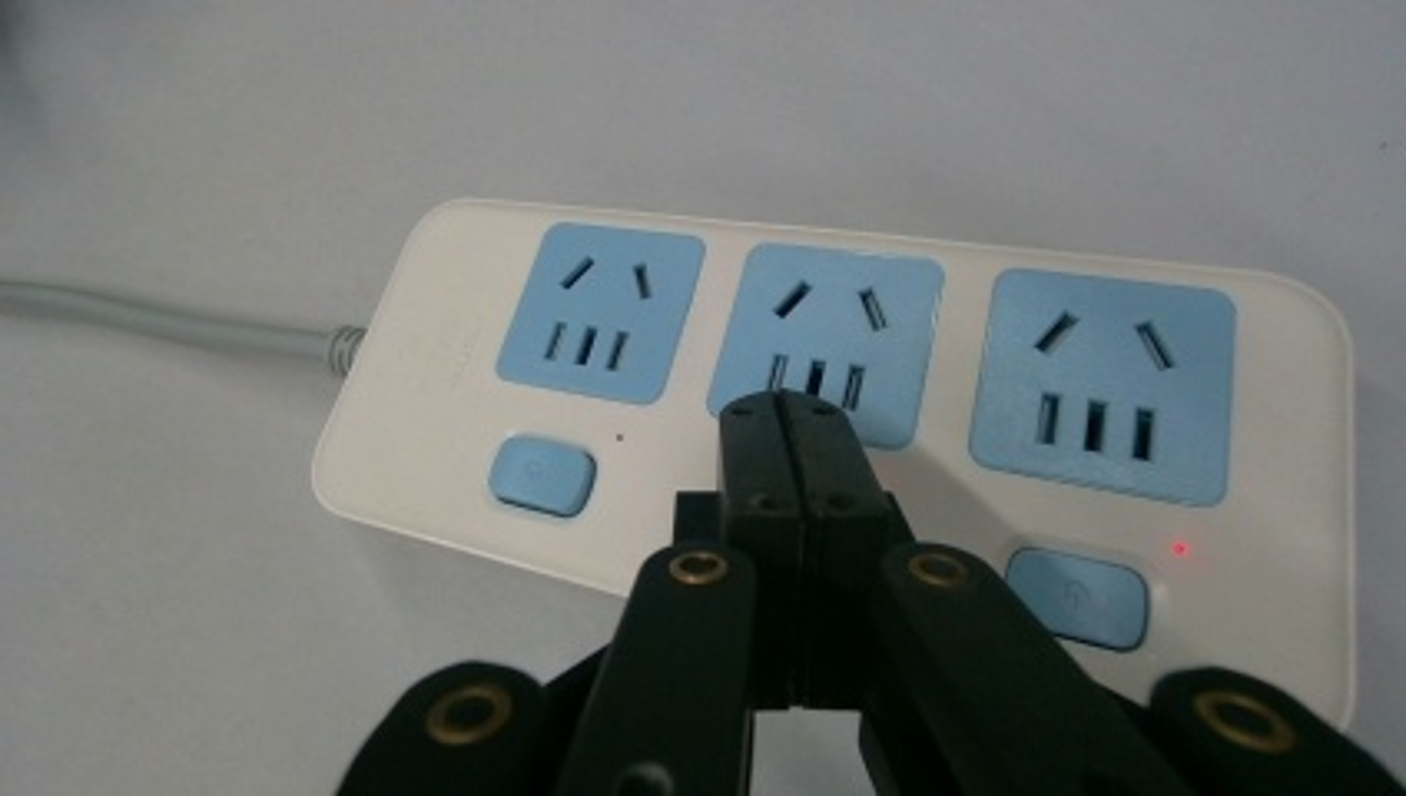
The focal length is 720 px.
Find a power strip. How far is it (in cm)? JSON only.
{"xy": [1095, 402], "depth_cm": 10.6}
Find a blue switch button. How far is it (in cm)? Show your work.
Position in the image: (1082, 592)
Opposite edges: (1068, 634), (1087, 557)
Size in pixels = sqrt((1087 - 1068)^2 + (634 - 557)^2) = 79 px
Physical size ≈ 1.1 cm
Distance = focal length * physical size / size in pixels = 720 * 1.1 / 79 = 10.0 cm
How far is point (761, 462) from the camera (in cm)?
8.2
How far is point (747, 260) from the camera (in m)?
0.129
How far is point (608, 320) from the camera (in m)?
0.132
